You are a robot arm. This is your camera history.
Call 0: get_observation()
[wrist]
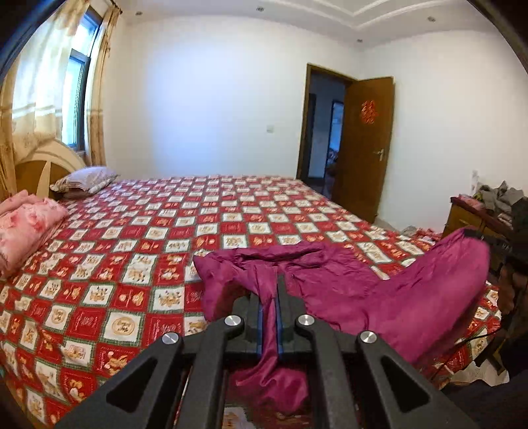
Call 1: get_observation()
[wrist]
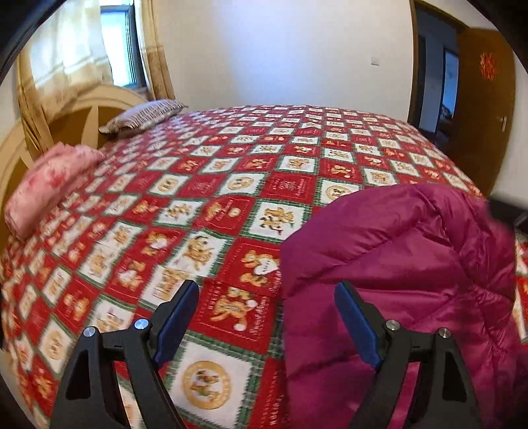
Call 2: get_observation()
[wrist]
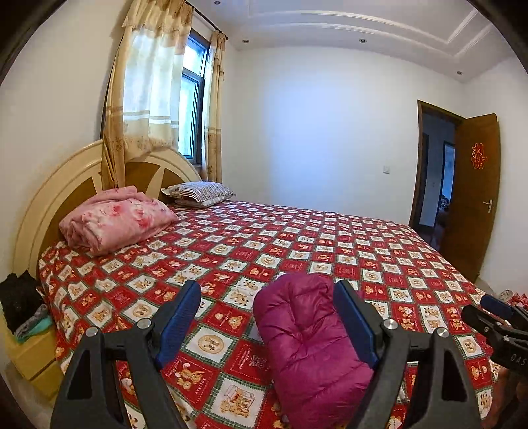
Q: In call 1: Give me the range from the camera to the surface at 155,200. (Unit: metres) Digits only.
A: 0.40
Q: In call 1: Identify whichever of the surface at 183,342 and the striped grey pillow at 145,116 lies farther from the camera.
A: striped grey pillow at 145,116
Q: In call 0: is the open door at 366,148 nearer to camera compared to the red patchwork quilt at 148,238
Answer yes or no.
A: no
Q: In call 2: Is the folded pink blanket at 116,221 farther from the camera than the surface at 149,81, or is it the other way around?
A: surface at 149,81
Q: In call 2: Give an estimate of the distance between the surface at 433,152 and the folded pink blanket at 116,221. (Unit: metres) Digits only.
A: 5.05
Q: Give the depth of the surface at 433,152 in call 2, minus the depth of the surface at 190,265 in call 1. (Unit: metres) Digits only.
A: 2.74
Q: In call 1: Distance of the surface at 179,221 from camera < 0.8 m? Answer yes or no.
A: yes
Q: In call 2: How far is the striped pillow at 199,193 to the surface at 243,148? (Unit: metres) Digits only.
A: 1.33
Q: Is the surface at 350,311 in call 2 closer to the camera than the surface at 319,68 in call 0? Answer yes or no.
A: yes
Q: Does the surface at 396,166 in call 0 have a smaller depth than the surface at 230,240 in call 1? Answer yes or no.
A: no
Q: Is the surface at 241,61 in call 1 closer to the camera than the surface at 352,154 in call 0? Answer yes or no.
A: yes
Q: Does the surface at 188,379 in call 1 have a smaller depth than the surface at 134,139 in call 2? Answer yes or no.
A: yes
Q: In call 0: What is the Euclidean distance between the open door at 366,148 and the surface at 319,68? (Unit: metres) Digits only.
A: 1.32
